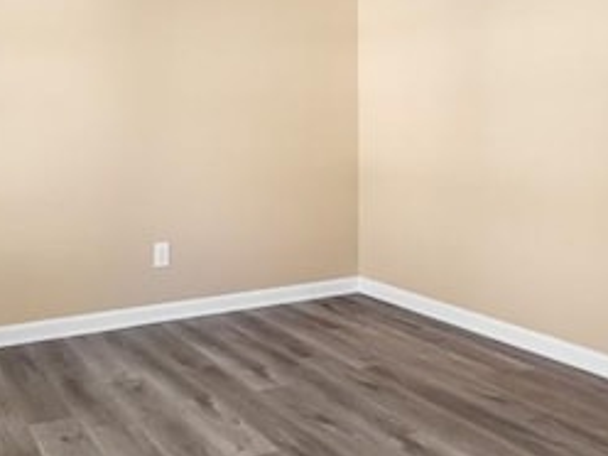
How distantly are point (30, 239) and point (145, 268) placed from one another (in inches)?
25.7

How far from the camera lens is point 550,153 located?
128 inches

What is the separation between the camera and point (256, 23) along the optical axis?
3857 mm

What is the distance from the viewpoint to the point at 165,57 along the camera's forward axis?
3.55 m

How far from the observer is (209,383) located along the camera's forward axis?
9.50 feet

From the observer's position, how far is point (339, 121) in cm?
428

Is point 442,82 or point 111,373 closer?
point 111,373

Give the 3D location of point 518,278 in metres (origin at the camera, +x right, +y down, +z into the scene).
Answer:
(1.01, 0.22, 3.47)

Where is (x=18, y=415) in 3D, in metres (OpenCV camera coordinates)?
(-1.08, 0.69, 2.52)

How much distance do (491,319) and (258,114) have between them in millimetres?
1670

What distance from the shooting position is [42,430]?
7.92ft

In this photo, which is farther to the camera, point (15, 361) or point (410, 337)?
point (410, 337)

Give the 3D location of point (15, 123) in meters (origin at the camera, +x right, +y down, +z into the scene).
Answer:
(-1.42, -0.51, 3.13)

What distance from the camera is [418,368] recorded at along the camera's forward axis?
3.16 metres

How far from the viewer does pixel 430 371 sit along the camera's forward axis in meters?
3.14

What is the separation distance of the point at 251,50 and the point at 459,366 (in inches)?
79.8

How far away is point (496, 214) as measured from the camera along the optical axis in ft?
11.6

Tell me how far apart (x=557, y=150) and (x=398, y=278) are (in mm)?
1296

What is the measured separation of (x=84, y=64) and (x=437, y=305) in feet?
7.58

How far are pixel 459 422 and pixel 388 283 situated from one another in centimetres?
166
